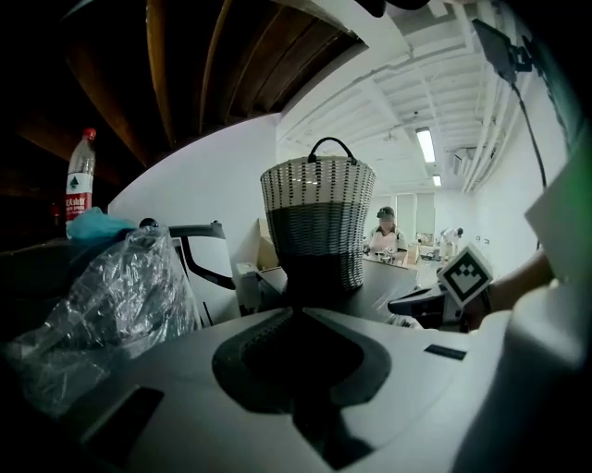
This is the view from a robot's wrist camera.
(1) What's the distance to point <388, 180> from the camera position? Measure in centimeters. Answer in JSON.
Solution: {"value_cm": 385.8}
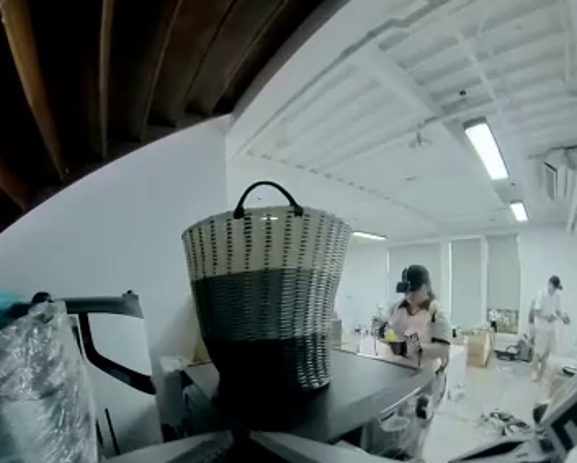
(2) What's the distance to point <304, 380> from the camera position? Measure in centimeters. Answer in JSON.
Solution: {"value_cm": 49.5}
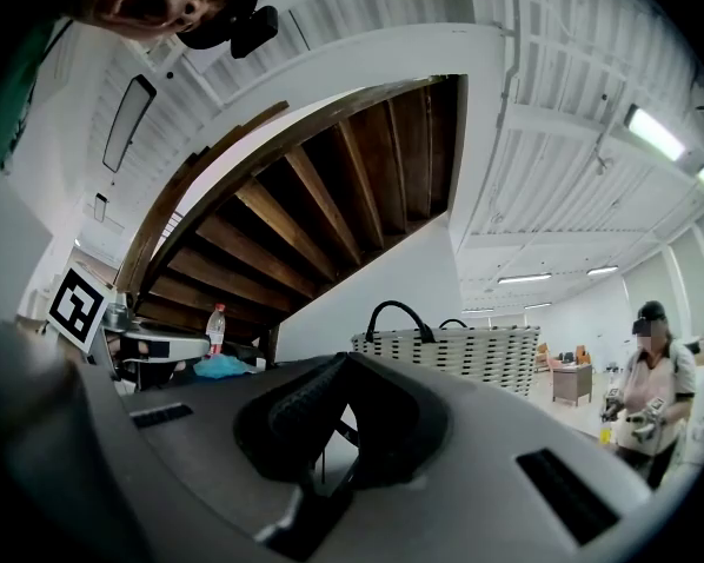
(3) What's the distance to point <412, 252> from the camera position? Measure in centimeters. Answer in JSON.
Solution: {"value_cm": 167.4}
